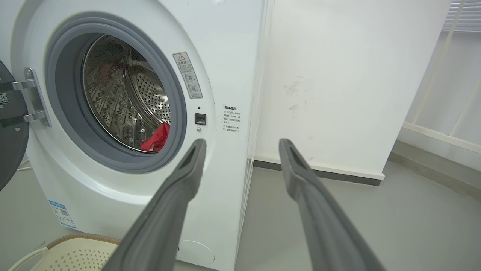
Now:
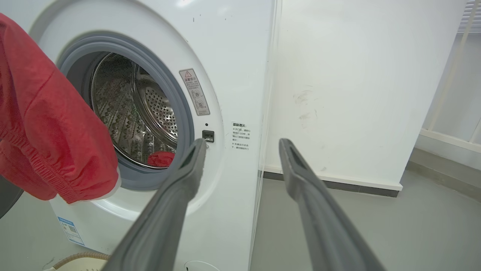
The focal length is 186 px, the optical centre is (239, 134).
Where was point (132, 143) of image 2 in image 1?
[124, 129]
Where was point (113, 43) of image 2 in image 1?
[107, 24]
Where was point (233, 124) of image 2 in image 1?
[224, 107]
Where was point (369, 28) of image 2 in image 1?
[359, 22]
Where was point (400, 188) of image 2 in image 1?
[382, 177]
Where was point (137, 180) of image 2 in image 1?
[130, 163]
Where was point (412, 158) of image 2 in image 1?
[394, 149]
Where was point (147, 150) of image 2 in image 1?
[138, 136]
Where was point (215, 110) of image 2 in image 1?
[208, 93]
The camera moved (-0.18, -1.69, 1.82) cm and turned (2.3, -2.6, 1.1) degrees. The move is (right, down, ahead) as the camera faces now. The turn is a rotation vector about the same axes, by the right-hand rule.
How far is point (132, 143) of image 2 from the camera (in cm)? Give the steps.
Match in image 1: (124, 129)
Lens distortion: small
With the camera's turn undone = (124, 129) rotated by (-2.3, 2.6, -1.1) degrees = (135, 139)
Disparity in y = 139 - 143 = -4 px, too small to triangulate
Depth by eye: about 71.3 cm
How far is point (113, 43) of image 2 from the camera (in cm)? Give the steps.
Match in image 1: (107, 24)
Lens distortion: small
With the camera's turn undone = (107, 24) rotated by (-2.3, 2.6, -1.1) degrees = (120, 39)
Disparity in x = 120 - 113 = 7 px, too small to triangulate
Depth by eye: about 32.0 cm
